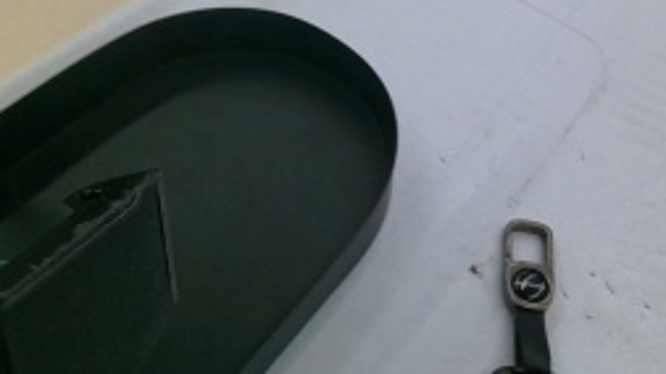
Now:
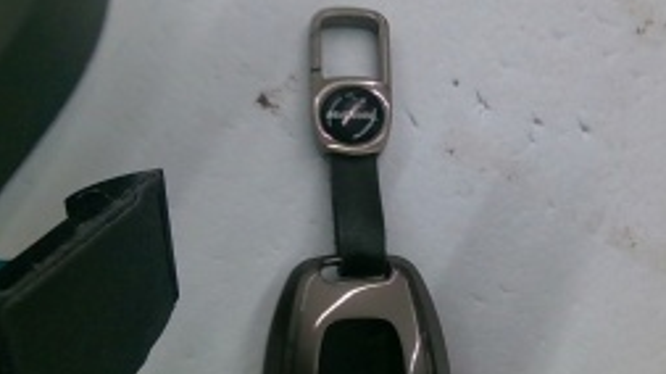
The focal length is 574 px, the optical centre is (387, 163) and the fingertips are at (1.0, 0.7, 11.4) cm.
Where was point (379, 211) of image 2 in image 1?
[546, 345]
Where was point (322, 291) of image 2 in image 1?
out of view
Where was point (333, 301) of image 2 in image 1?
out of view
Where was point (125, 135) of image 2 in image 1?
[393, 279]
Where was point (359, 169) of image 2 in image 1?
[533, 317]
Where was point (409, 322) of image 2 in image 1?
out of view
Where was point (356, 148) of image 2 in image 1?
[531, 305]
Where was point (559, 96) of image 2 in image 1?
[662, 292]
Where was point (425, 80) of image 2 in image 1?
[573, 270]
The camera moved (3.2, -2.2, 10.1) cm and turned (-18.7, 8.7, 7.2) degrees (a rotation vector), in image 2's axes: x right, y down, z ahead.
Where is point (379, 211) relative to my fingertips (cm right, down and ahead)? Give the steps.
Same point in image 1: (546, 345)
Lens distortion: small
With the camera's turn undone = (546, 345) rotated by (18.7, -8.7, -7.2) degrees = (459, 135)
Parallax in x = 459 - 379 = 80 px
Pixels from centre = 459 - 387 = 72 px
Depth = (focal length * move right - pixels from centre * move ahead) / parallax = (574 * 3.2 - 72 * 10.1) / 80 = (1836.8 - 727.2) / 80 = 1109.6 / 80 = 13.9 cm
Right of the camera = (x - centre x) * depth / focal length = (379 - 387) * 13.9 / 574 = -0.2 cm
Down from the camera = (y - centre y) * depth / focal length = (211 - 163) * 13.9 / 574 = 1.2 cm
Offset = (right, down, depth) - fingertips = (-0.2, 1.2, 13.9) - (1.0, 0.7, 11.4) = (-1.2, 0.5, 2.5) cm
Between the fingers? no
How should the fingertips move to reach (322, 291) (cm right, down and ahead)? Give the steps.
Same point in image 1: out of view, so can't triangulate
Depth ≈ 12.3 cm
Right of the camera = (x - centre x) * depth / focal length = (322 - 387) * 12.3 / 574 = -1.4 cm
Down from the camera = (y - centre y) * depth / focal length = (291 - 163) * 12.3 / 574 = 2.7 cm
Offset = (right, down, depth) - fingertips = (-1.4, 2.7, 12.3) - (1.0, 0.7, 11.4) = (-2.4, 2.0, 0.9) cm
Between the fingers? no
